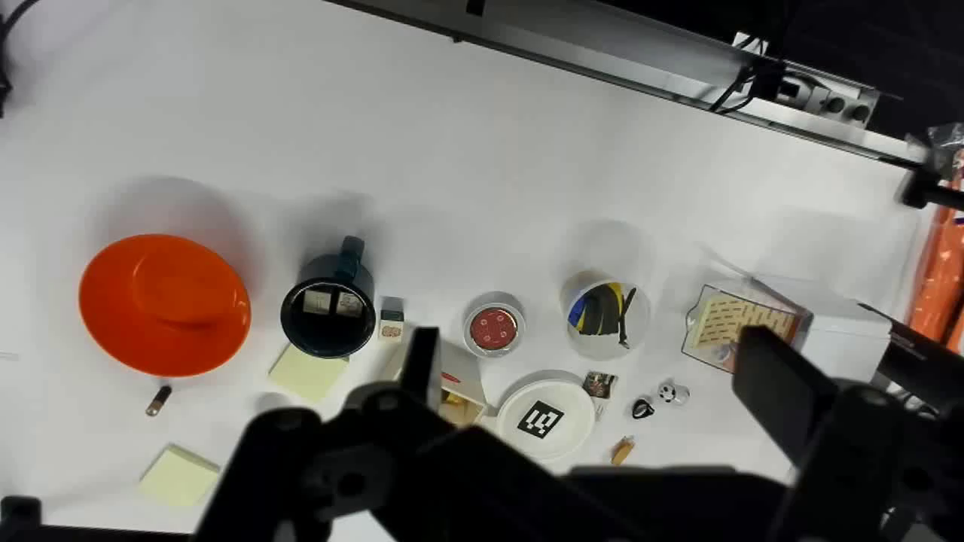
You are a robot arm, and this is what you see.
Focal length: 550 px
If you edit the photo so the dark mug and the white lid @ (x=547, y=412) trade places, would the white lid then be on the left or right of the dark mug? Left.
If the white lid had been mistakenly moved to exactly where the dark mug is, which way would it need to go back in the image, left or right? Right.
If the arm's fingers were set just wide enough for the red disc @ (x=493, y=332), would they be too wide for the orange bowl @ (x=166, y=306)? No.
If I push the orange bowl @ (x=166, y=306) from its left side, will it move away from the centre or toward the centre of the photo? Toward the centre.
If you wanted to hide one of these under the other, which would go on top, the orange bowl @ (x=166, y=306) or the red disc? The orange bowl.
